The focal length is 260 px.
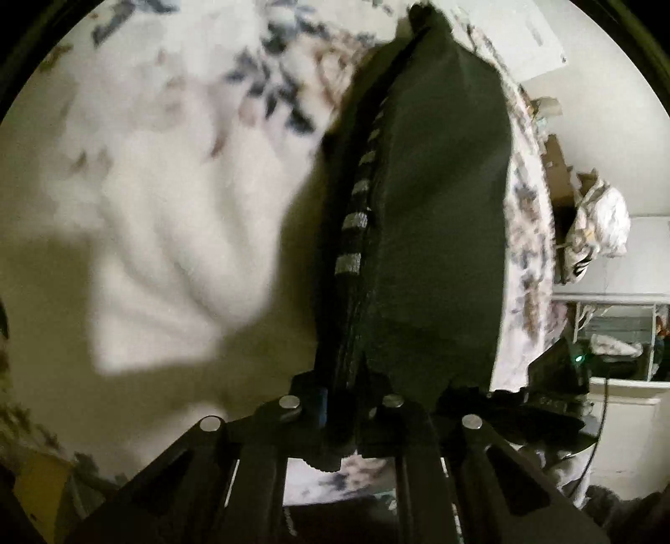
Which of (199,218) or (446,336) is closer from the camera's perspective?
(199,218)

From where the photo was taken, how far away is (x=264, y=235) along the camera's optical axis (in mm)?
115

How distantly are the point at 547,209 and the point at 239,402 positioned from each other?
0.864m

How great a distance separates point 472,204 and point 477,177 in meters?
0.038

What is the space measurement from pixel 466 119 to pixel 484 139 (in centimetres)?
4.0

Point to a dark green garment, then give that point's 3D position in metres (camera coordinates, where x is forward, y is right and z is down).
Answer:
(440,218), at (0.180, 0.078, -0.050)

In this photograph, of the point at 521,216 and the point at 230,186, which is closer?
the point at 230,186

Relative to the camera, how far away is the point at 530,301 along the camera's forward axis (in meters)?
0.370

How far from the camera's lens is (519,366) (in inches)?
13.55

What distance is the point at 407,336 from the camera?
0.168 m

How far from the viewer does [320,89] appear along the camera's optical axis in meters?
0.125

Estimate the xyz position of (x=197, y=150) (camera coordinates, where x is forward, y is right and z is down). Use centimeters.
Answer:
(9.2, -6.2, -6.0)

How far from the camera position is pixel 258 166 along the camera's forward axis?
0.109 m

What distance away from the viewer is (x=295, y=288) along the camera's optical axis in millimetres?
127

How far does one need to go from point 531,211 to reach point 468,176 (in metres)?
0.341

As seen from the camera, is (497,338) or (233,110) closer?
(233,110)

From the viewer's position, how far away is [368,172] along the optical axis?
12.3 centimetres

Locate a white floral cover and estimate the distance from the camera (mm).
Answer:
[167,201], 89 mm

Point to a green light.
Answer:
(579, 358)

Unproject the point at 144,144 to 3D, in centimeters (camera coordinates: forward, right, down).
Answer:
(7.8, -8.6, -6.2)
